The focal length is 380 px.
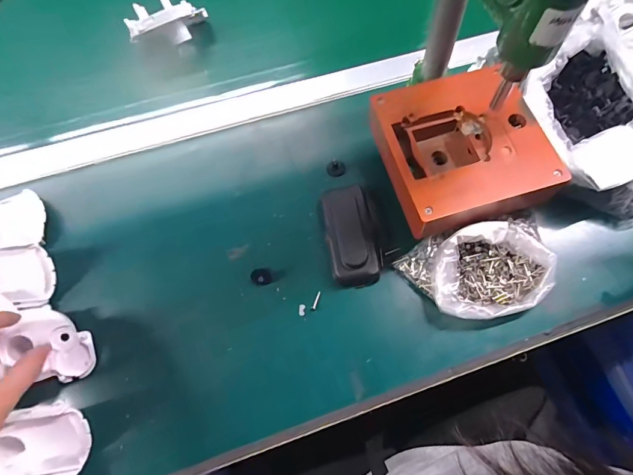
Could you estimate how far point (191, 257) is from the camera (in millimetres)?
411

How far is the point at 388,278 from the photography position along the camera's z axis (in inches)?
14.90

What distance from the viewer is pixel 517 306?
341mm

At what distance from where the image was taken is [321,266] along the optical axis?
15.33 inches

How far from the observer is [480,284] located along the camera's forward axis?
36.2 cm

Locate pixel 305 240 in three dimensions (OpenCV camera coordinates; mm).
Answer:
(-10, 4, 404)

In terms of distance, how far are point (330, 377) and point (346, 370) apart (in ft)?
0.055

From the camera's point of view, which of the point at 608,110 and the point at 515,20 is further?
the point at 608,110

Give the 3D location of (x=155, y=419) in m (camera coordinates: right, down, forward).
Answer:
(-0.143, 0.163, 0.354)

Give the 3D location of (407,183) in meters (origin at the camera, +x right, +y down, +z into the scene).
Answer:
(0.086, -0.051, 0.344)

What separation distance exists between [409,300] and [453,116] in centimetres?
19.4

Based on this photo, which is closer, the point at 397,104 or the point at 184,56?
the point at 397,104

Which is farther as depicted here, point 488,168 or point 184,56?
point 184,56

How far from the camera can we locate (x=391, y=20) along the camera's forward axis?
47.6 centimetres

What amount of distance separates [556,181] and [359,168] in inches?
7.92

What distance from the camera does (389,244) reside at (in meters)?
0.395

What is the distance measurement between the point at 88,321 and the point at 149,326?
60 millimetres

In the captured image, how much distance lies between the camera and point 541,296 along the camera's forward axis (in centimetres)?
34.2

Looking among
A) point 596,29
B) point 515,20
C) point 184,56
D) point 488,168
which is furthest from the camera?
point 184,56

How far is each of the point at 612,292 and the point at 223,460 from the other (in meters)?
0.405

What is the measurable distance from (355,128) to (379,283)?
7.44 inches

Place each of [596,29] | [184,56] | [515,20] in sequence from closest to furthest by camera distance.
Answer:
1. [515,20]
2. [596,29]
3. [184,56]

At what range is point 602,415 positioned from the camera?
61.1 centimetres
